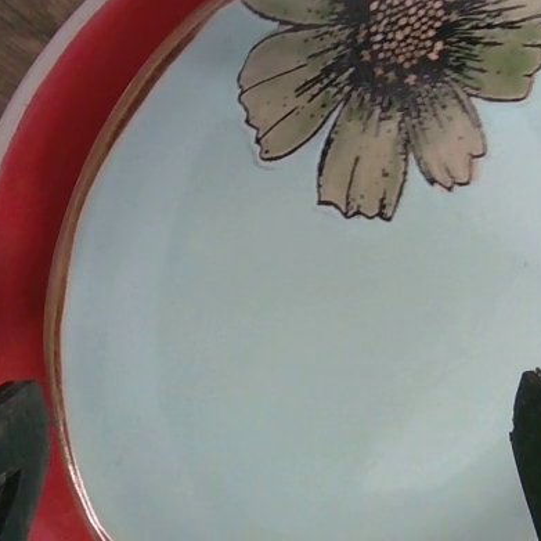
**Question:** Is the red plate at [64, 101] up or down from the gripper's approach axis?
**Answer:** up

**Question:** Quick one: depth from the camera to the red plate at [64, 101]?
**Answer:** 0.10 meters

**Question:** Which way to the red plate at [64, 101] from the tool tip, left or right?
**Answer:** left

